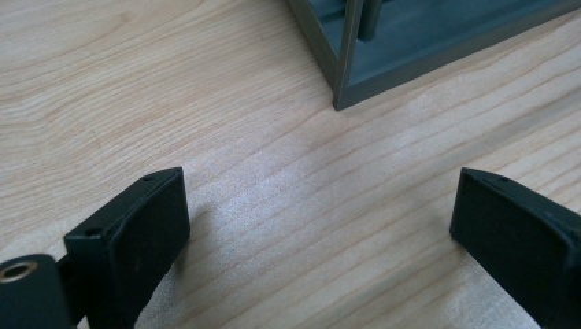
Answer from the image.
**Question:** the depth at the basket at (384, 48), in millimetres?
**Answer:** 115 millimetres

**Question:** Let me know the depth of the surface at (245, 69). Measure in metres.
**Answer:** 0.131 metres

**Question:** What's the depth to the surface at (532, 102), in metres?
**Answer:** 0.124 metres

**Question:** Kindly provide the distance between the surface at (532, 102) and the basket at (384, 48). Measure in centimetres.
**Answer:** 6.9 centimetres

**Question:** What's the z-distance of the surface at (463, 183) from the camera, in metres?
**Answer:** 0.082 metres

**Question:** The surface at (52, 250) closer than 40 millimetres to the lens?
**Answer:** No

